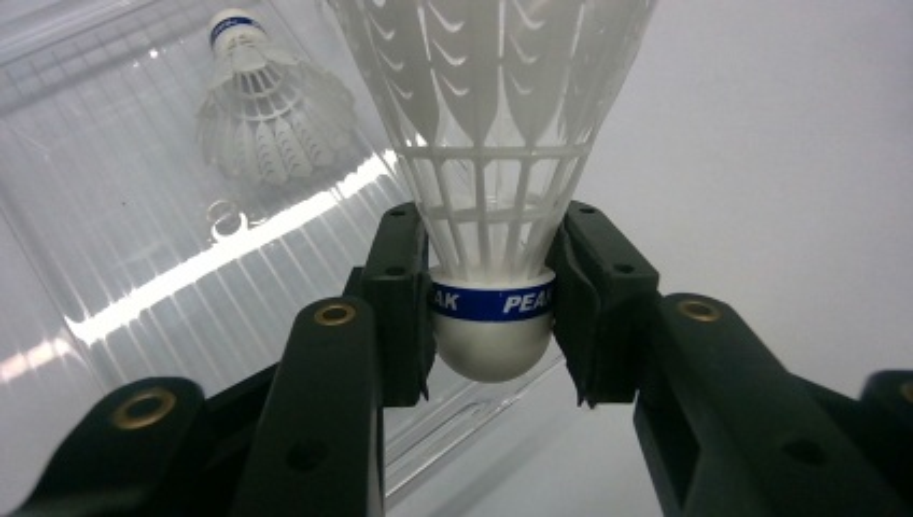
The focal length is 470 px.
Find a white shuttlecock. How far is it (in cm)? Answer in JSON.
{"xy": [276, 115], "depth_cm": 22.1}
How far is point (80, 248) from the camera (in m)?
0.202
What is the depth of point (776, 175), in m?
0.260
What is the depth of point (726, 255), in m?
0.243
